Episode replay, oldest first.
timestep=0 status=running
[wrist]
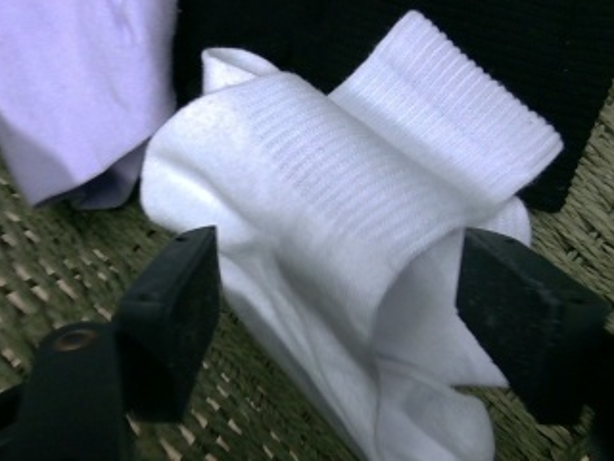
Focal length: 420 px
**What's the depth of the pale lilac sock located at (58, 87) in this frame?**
15.0 cm or so.

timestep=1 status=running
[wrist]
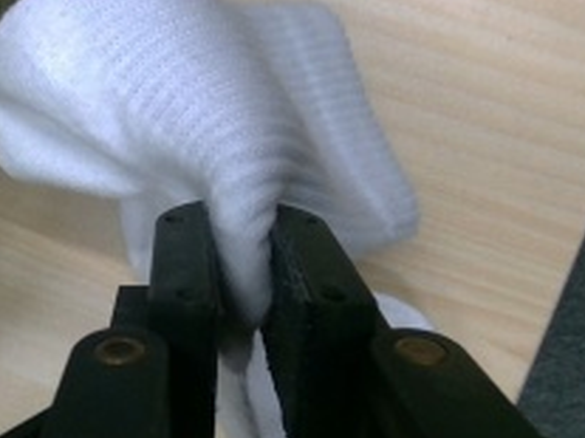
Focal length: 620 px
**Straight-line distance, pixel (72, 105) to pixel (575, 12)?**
They're about 14.8 cm apart.

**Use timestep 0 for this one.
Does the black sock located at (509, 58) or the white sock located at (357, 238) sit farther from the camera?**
That's the black sock.

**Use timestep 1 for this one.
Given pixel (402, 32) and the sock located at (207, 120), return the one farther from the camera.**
Pixel (402, 32), by depth.

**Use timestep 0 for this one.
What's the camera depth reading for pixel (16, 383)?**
Roughly 10.9 cm.

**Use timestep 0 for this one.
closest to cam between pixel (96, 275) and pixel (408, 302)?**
Pixel (408, 302) is nearer.

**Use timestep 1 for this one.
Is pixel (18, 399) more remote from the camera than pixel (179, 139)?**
Yep

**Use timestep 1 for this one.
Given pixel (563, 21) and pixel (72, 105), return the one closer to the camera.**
Going with pixel (72, 105).

